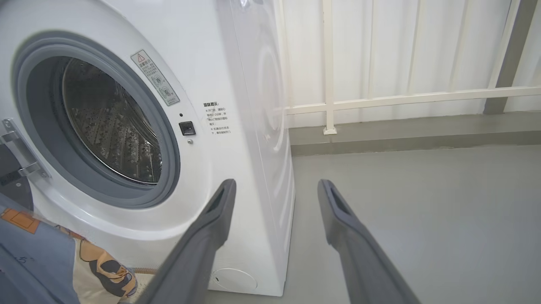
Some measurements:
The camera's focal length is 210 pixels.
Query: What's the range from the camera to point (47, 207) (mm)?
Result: 459 mm
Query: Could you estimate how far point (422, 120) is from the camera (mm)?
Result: 1063 mm
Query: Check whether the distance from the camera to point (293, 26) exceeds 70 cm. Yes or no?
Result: yes
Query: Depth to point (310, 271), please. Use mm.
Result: 543 mm
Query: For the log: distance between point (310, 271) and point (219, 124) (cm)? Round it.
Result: 47 cm
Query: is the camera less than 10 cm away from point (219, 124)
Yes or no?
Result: no
